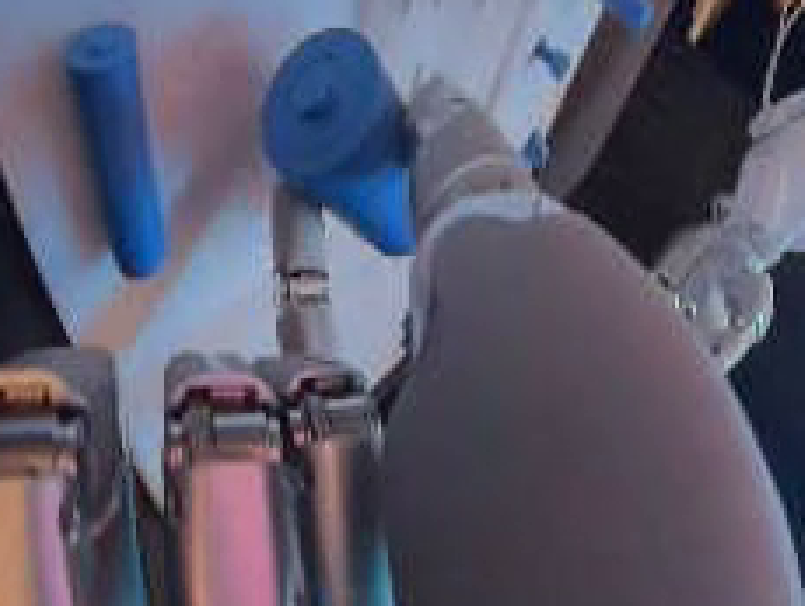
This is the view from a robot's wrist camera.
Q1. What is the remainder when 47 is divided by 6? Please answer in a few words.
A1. The remainder is 5.

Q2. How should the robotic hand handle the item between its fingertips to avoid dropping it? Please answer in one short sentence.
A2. It should maintain a steady, moderate pinch from both sides while moving slowly.

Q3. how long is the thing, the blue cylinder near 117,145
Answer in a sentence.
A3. The longest side of the blue cylinder near 117,145 is approximately 0.051 m.

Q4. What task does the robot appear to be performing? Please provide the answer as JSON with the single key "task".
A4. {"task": "grasping a blue object with a robotic hand"}

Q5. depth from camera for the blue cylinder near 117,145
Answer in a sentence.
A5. From the viewpoint of this photo, the blue cylinder near 117,145 is 0.085 m away.

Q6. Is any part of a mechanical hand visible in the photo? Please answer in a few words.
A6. Yes, it is visible.

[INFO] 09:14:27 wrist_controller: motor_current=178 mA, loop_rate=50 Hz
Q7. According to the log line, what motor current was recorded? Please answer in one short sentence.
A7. The recorded motor current was 178 mA.

